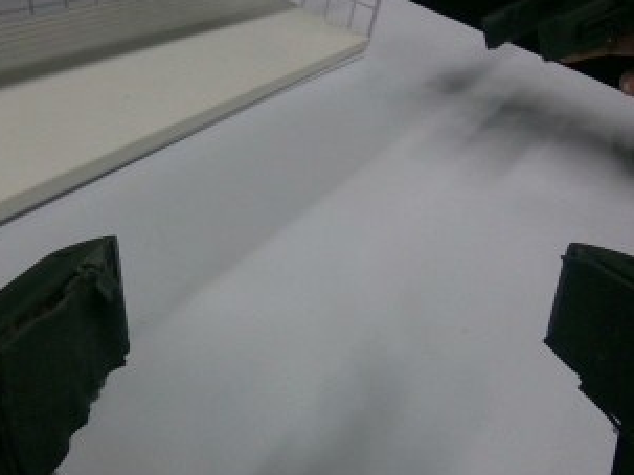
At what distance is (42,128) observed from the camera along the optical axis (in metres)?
0.224

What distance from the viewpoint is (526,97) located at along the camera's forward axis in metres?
0.414

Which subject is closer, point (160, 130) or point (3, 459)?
point (3, 459)

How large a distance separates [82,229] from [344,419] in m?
0.140

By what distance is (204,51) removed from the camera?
317 millimetres

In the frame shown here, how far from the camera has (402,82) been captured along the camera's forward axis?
38.2 cm

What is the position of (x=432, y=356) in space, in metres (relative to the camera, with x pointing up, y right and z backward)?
(-0.051, 0.049, -0.195)

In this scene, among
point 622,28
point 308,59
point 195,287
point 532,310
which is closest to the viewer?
point 195,287

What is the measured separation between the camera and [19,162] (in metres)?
0.204

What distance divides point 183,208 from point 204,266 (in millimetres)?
39

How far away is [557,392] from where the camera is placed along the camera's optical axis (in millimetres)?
196

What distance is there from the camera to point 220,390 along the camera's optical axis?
0.164 meters

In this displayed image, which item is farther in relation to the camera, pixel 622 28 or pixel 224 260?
pixel 622 28

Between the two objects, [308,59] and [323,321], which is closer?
[323,321]

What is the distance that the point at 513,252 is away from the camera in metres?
0.256

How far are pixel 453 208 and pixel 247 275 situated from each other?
0.136 metres

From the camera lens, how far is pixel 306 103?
0.323 m

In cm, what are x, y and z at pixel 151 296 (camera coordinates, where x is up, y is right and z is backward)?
(-2.4, -6.9, -18.5)

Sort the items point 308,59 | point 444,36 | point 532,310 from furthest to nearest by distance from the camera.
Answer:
1. point 444,36
2. point 308,59
3. point 532,310

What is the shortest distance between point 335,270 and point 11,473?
0.549 ft

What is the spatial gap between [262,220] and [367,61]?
23.1 centimetres

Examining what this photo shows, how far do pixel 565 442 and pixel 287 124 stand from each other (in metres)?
0.227

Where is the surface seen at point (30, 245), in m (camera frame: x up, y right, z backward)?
(-0.004, -0.123, -0.188)
